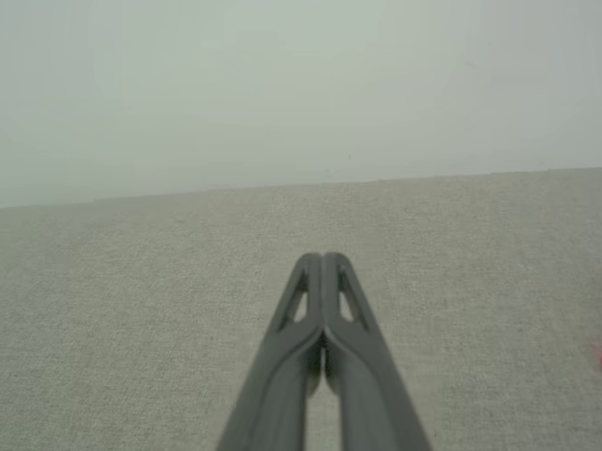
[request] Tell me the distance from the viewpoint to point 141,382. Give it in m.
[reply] I'd estimate 0.297 metres.
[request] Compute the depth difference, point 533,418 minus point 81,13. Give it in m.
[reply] -0.421 metres.
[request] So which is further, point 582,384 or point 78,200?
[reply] I think point 78,200.
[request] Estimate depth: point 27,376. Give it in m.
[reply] It's about 0.320 metres away.
